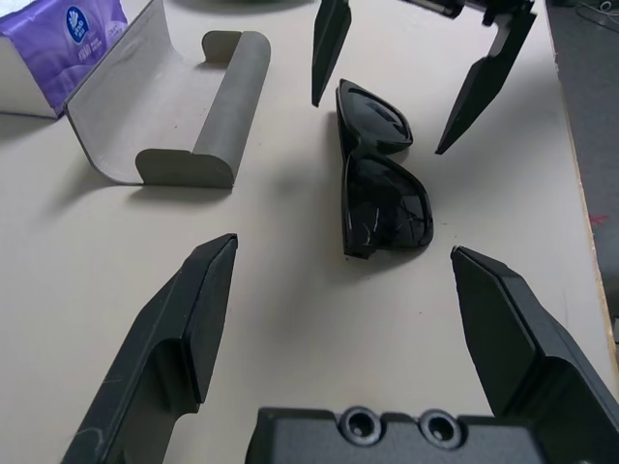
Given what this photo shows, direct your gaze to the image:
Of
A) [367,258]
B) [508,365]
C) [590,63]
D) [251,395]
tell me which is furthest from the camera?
[590,63]

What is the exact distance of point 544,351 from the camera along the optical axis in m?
0.077

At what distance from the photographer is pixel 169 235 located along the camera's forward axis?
0.712 ft

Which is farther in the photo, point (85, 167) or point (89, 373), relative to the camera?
point (85, 167)

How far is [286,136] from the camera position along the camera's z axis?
0.273 meters

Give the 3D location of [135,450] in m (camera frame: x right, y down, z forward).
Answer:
(-0.030, 0.038, 0.066)

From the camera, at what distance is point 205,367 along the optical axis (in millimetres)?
90

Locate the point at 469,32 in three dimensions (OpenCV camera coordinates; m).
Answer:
(0.162, -0.203, 0.377)

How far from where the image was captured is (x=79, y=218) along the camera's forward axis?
0.737ft

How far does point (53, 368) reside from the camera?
0.558 feet

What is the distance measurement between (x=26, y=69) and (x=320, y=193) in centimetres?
21.7

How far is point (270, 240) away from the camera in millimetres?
216

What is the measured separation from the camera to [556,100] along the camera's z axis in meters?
0.305

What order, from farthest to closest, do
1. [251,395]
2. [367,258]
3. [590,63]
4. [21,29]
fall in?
[590,63] > [21,29] > [367,258] > [251,395]

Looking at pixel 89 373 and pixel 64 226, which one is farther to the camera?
pixel 64 226

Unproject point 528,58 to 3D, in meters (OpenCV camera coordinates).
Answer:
(0.203, -0.162, 0.346)

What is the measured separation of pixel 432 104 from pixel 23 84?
301mm

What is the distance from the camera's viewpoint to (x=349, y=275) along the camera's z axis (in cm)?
20.2

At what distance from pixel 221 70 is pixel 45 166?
0.160 metres

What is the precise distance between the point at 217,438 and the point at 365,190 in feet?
0.462

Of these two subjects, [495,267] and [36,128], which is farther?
[36,128]

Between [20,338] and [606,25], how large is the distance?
2830 mm

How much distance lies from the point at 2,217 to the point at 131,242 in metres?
0.085
